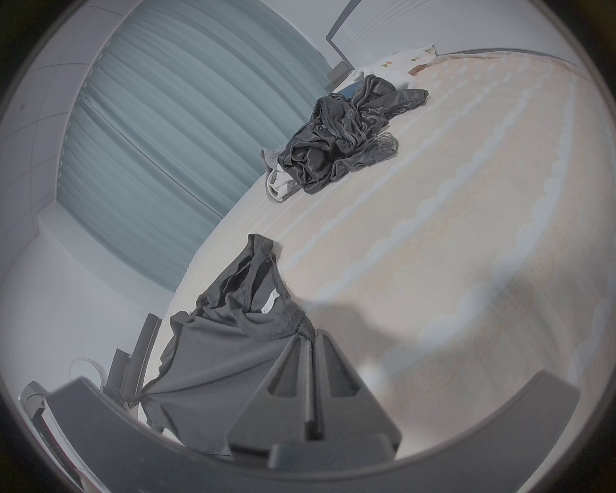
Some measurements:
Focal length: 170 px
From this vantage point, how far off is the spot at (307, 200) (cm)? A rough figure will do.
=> 29 cm
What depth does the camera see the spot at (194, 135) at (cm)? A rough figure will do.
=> 111 cm
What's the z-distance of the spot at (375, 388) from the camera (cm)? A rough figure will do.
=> 8 cm
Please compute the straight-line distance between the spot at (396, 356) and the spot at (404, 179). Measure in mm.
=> 167 mm
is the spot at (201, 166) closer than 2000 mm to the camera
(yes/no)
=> Yes
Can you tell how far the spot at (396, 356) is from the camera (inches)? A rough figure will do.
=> 3 in
